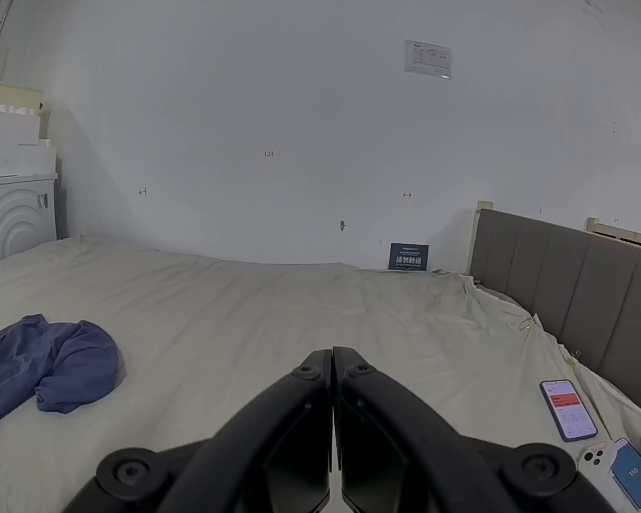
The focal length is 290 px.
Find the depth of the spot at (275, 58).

Approximately 41.3 inches

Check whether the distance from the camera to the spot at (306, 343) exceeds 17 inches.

Yes

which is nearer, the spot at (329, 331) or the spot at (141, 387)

The spot at (141, 387)

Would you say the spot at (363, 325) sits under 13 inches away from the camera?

No

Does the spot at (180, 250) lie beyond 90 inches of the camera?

No

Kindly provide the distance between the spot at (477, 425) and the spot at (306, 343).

Approximately 15.4 inches

